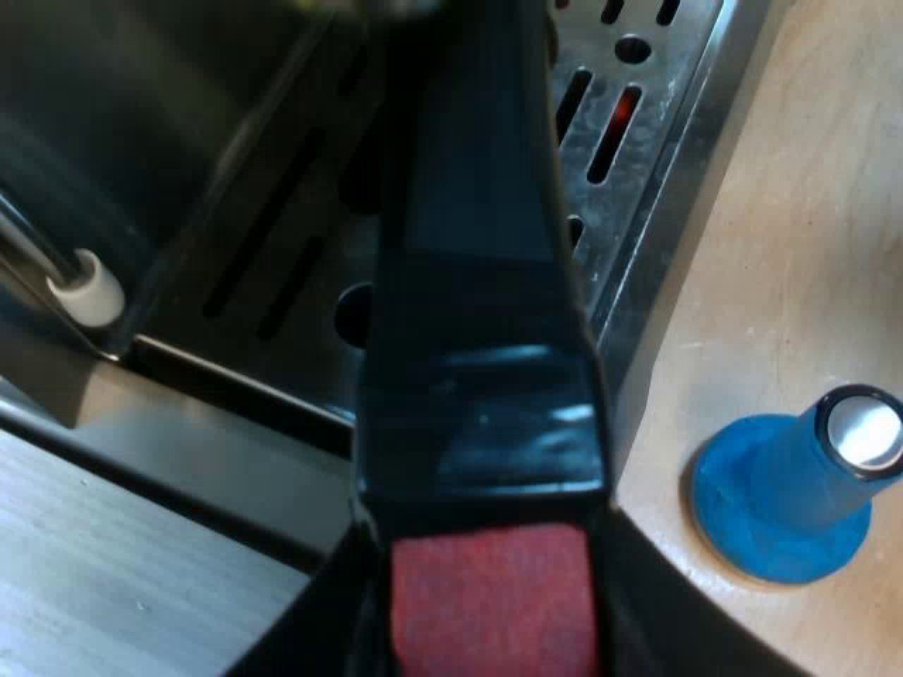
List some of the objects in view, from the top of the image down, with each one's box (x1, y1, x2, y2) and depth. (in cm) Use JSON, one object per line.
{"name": "metal espresso machine", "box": [0, 0, 792, 674], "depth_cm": 23.1}
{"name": "blue coffee tamper", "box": [691, 385, 903, 584], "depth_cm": 22.6}

